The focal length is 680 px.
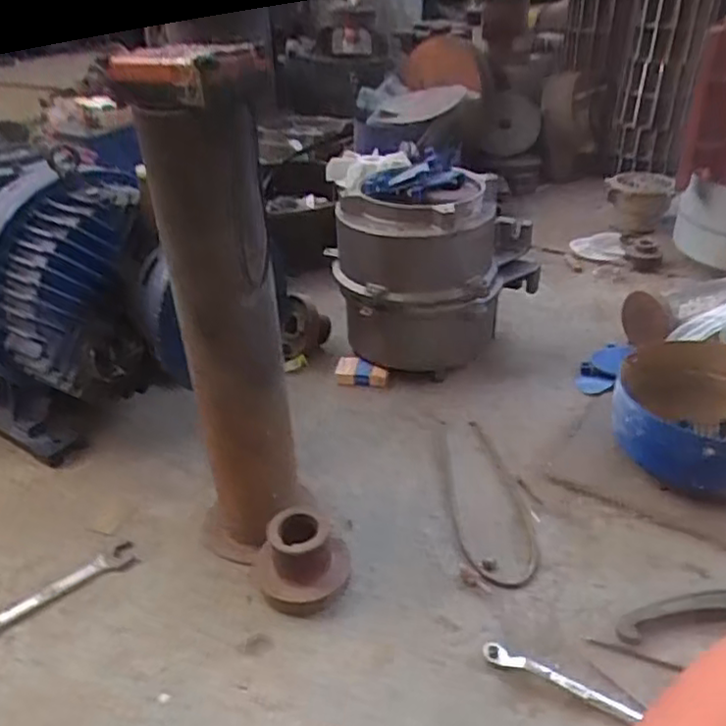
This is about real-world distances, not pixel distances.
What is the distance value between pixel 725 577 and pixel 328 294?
969 millimetres

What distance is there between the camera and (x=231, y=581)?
87.1 centimetres

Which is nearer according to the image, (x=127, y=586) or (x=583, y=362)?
(x=127, y=586)

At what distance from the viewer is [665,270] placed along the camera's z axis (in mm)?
1476

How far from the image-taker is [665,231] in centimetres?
162.0

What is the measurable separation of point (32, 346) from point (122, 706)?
1.538 feet

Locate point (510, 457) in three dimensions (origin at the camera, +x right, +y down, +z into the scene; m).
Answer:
(0.231, 0.148, 1.066)

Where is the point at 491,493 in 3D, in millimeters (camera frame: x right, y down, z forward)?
(188, 192, 1000)

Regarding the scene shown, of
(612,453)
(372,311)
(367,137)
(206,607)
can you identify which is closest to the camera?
(206,607)

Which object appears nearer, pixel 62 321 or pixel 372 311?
pixel 62 321

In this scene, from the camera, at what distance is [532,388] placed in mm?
1214

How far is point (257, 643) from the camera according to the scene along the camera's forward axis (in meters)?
0.798

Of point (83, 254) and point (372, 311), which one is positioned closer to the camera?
point (83, 254)

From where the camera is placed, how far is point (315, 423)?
3.708 ft

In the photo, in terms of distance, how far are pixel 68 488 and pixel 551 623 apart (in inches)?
27.57

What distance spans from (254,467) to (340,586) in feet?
0.594

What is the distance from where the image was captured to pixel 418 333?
1.187m

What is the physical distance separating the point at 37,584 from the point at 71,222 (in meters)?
0.471

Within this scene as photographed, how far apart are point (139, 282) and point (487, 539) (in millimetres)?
623

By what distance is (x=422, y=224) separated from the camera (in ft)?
3.648

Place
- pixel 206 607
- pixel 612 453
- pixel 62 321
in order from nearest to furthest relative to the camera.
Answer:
pixel 206 607 → pixel 62 321 → pixel 612 453

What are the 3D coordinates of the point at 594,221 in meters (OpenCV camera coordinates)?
(0.595, -0.365, 1.755)

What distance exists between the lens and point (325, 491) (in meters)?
0.999
